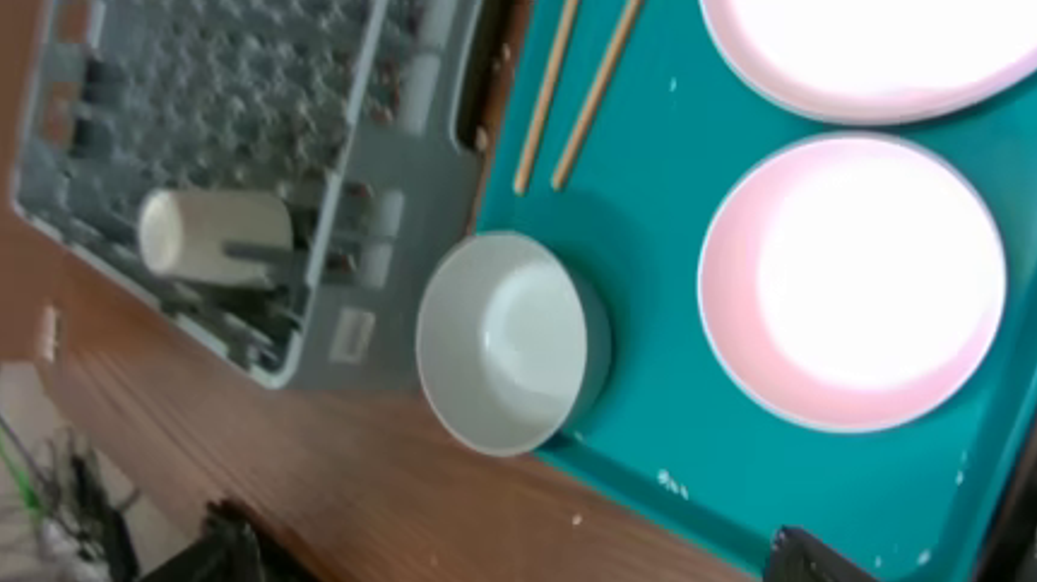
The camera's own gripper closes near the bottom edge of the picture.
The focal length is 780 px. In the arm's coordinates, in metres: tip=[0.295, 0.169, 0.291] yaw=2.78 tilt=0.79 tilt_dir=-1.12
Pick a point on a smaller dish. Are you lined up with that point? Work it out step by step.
Smaller dish: at (511, 316)
Spot straight below the gripper: (902, 415)
Gap right in the image ≈ -0.225 m
Gap up in the image ≈ 0.043 m
Image right, in the arm's axes = (cos(yaw), sin(yaw)) = (cos(2.78), sin(2.78)) = (-0.935, 0.354)
Image up, in the arm's axes = (-sin(yaw), cos(yaw)) = (-0.354, -0.935)
Move = gap right * image right + gap up * image up = -0.225 * (-0.935, 0.354) + 0.043 * (-0.354, -0.935) = (0.195, -0.120) m
Goal = tip + move = (0.295, 0.169) + (0.195, -0.120) = (0.490, 0.049) m
Distance to move = sqrt(0.195^2 + (-0.120)^2) = 0.229 m
Lined up (within 0.02 m)? 0.229 >= 0.02, so no
